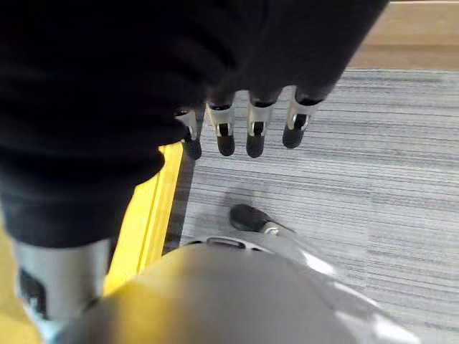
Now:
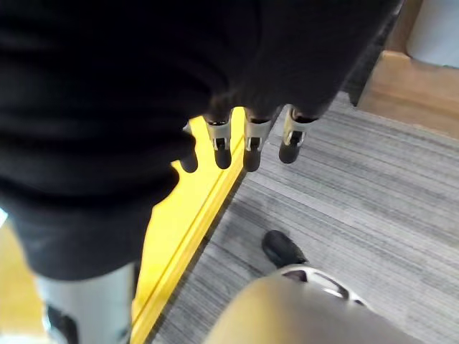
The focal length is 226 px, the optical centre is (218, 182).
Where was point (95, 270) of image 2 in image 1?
on the gripper
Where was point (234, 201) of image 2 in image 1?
[191, 190]
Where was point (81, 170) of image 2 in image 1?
on the gripper
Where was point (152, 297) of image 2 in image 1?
hidden
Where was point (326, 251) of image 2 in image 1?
[286, 206]
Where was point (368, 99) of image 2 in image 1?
hidden
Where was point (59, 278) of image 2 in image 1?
on the gripper
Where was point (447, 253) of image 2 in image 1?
[386, 170]
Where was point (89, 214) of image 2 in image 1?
on the gripper
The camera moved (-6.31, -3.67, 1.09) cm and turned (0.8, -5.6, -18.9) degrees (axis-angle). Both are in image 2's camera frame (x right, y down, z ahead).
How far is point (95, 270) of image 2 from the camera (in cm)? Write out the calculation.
Same point in image 1: it moves with the camera, so can't triangulate
Depth ≈ 7.1 cm
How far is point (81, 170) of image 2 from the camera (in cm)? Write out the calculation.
Same point in image 1: it moves with the camera, so can't triangulate
Depth ≈ 5.4 cm
